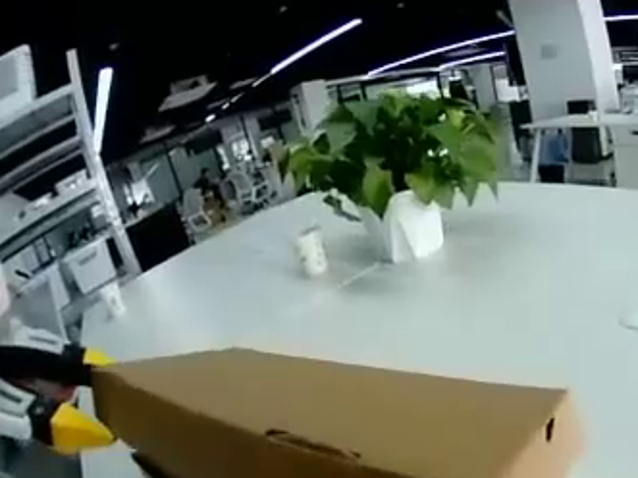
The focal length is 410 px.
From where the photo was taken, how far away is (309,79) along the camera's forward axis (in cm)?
644.9

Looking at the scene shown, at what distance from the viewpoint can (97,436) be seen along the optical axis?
225 millimetres

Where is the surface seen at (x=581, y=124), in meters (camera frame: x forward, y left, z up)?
(2.778, -2.066, 1.075)

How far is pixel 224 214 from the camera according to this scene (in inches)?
214.85

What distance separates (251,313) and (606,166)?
4493 mm

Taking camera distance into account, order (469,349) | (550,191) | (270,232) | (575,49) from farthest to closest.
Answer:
(575,49) → (270,232) → (550,191) → (469,349)

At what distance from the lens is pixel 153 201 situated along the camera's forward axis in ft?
20.178

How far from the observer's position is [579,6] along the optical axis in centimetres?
387.6

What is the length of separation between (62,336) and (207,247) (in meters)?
0.625

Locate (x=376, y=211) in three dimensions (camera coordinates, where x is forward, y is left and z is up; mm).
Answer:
(575, -81, 40)

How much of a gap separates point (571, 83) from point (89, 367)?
5.739 m

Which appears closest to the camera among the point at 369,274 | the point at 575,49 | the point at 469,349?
the point at 469,349

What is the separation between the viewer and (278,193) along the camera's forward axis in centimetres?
546.5

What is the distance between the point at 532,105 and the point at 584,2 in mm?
1776

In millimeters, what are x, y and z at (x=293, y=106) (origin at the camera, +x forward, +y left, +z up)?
(6470, 474, 2185)

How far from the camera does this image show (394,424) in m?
0.116

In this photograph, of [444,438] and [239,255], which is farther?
[239,255]

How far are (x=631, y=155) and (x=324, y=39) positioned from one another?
4347 millimetres

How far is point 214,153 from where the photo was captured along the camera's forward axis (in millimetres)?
6493

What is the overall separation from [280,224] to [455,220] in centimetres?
70.8

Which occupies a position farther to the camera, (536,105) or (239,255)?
(536,105)

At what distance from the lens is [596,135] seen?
3.769m

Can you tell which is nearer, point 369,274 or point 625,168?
point 369,274
